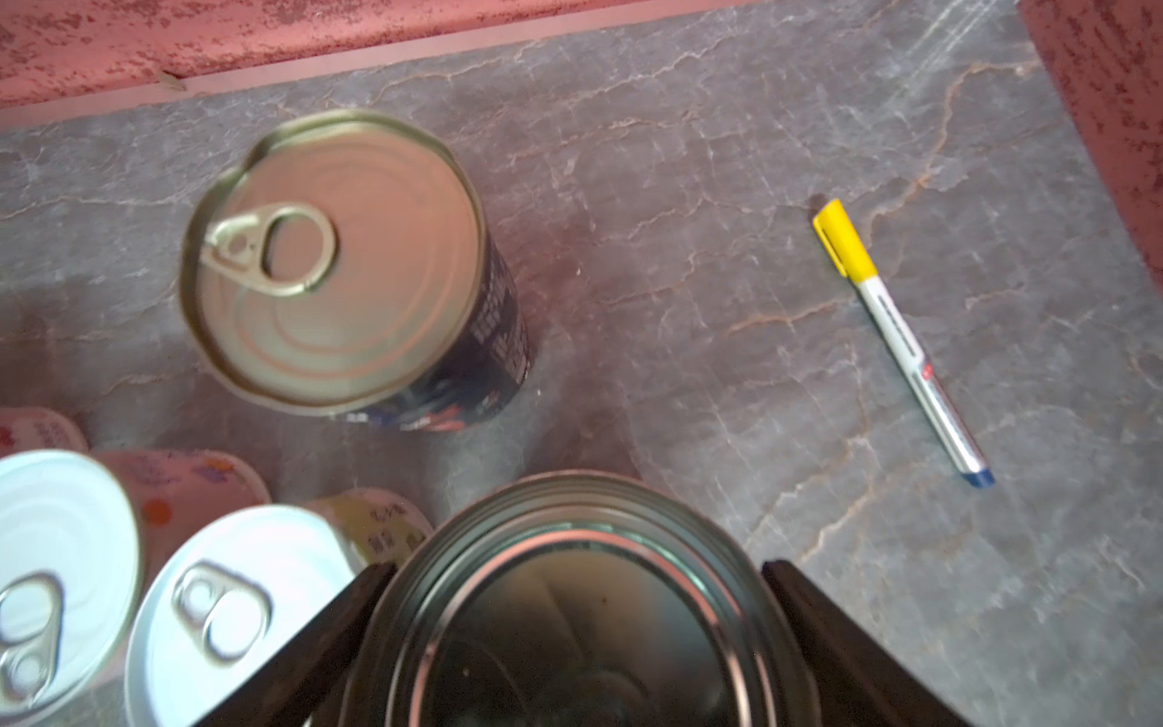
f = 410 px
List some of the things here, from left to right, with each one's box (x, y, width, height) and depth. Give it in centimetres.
- white lid can: [125, 505, 237, 222], 12.5 cm
- yellow capped marker: [812, 199, 183, 289], 20.7 cm

